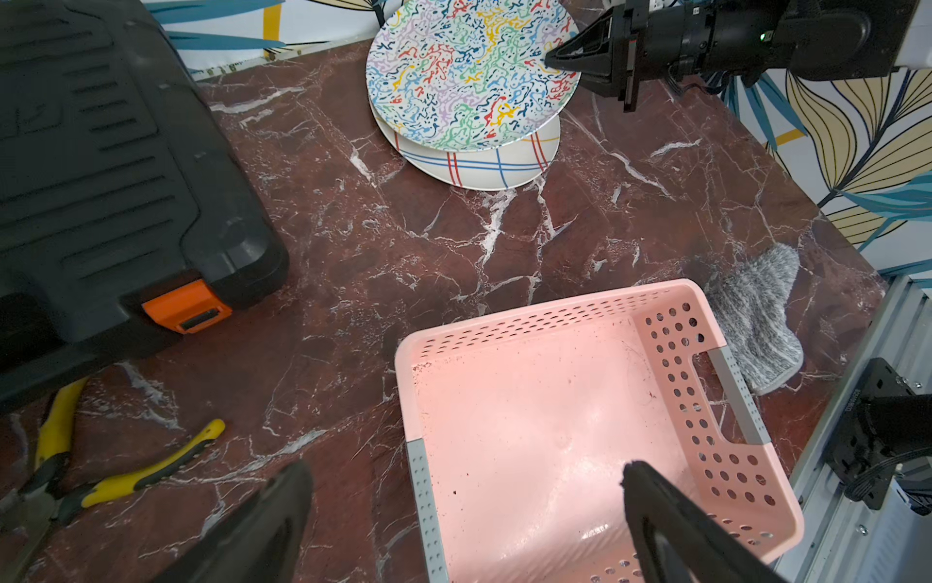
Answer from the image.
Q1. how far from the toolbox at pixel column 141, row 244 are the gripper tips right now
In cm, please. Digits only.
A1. 25.8

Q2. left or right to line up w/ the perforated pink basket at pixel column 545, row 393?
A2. right

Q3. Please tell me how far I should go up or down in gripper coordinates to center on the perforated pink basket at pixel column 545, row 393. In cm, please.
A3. down by 14.8

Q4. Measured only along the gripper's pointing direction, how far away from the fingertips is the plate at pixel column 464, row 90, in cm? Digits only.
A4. 37.7

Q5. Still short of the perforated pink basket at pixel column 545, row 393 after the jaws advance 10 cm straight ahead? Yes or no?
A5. Yes.

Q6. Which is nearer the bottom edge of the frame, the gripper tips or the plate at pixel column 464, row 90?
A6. The gripper tips.

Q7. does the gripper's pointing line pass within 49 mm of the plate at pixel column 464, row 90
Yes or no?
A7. No.

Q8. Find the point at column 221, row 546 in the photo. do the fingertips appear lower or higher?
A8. Higher.

